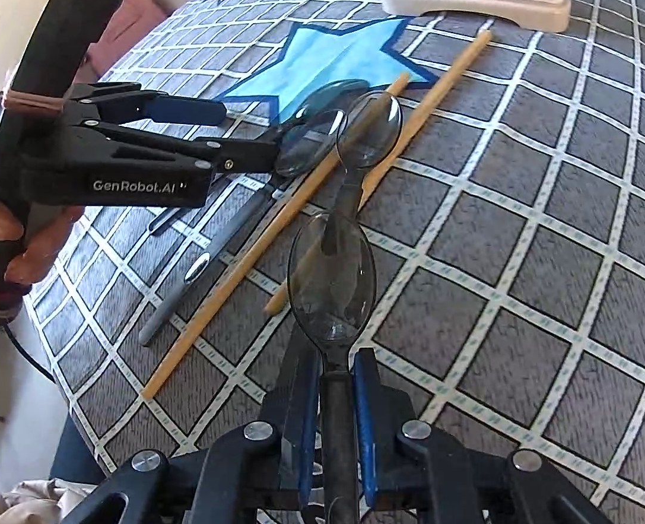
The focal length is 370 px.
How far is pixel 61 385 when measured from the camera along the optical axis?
0.599 ft

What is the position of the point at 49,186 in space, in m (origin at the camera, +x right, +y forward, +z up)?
(-0.102, 0.106, 0.029)

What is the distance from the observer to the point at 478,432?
113mm

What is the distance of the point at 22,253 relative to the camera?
5.60 inches

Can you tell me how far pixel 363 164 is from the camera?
0.18m

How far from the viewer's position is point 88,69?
1094mm

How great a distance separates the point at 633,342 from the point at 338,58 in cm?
24.7

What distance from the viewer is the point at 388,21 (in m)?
0.24

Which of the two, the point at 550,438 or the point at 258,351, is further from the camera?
the point at 258,351

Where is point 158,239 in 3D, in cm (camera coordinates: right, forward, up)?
(-10.1, 20.9, 1.4)

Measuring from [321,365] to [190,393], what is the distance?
8.4 centimetres

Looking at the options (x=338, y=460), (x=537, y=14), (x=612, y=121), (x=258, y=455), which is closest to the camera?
(x=258, y=455)

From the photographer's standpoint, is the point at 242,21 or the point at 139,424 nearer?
the point at 139,424

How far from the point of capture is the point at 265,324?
0.16 meters

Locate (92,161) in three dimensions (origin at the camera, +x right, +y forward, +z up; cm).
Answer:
(-8.5, 11.2, 3.8)

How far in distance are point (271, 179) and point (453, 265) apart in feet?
0.36

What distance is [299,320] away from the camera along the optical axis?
12.5 cm

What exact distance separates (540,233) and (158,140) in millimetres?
172

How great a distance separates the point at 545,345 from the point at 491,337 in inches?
0.87

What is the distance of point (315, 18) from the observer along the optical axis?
0.28 meters

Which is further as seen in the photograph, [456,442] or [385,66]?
[385,66]

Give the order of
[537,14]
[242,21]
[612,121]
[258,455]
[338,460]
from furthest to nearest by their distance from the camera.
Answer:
1. [242,21]
2. [537,14]
3. [612,121]
4. [338,460]
5. [258,455]

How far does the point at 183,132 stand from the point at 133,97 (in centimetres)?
7.0
